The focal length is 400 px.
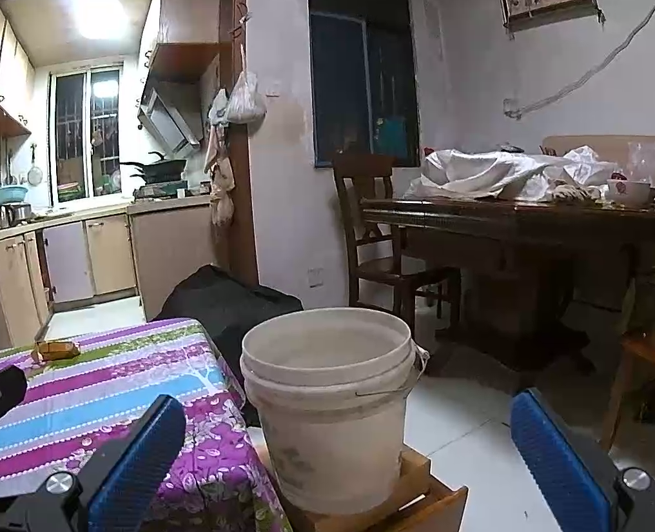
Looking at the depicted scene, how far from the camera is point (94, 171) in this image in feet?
11.10

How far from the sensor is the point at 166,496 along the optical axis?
1.092 feet

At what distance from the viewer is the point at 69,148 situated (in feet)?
10.45

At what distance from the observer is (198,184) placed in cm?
248.8

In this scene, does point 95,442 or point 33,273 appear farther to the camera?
point 33,273

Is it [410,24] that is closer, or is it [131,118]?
[410,24]

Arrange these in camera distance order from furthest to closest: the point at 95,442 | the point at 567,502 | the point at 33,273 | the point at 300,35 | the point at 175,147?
1. the point at 175,147
2. the point at 33,273
3. the point at 300,35
4. the point at 95,442
5. the point at 567,502

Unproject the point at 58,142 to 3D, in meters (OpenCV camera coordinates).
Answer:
(-2.671, -1.257, 3.105)

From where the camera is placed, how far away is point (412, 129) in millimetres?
2441

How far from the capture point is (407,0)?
2.26m

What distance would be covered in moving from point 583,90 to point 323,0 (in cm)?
152.6

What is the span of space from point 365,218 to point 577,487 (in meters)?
1.24

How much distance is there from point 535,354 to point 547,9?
1.76m

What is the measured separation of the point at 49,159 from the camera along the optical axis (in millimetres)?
3062

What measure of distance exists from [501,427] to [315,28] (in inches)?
85.05

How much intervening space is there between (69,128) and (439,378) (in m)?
3.90

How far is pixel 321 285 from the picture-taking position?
6.940 ft

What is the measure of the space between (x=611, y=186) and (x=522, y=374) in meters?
0.69

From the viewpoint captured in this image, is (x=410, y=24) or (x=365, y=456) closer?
(x=365, y=456)

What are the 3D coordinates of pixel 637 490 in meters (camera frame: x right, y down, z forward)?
(0.071, 0.051, 0.058)

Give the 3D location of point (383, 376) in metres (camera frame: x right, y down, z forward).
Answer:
(0.068, 0.136, 0.470)

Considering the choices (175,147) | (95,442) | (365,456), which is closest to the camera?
(95,442)

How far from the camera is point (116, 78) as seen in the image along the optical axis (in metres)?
3.30
